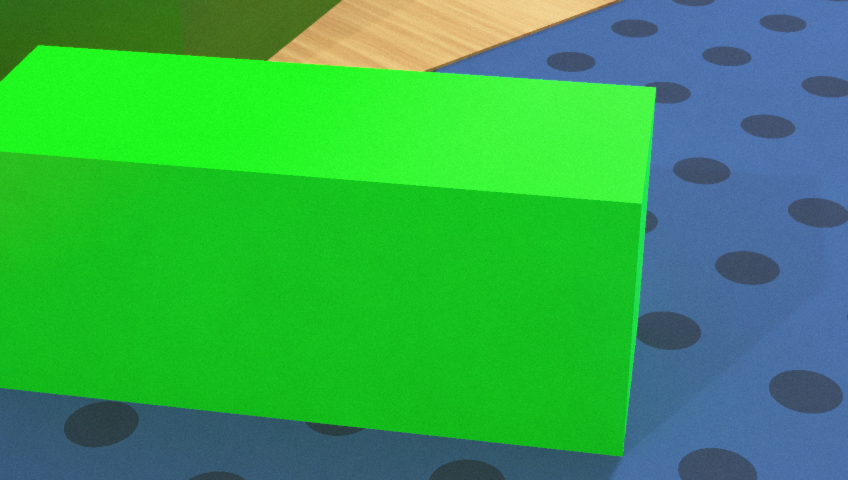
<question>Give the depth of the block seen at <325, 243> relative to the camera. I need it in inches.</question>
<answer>10.9 in.</answer>
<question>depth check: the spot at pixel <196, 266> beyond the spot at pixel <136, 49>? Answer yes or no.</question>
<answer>No.</answer>
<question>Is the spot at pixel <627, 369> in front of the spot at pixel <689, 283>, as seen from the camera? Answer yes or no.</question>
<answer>Yes.</answer>
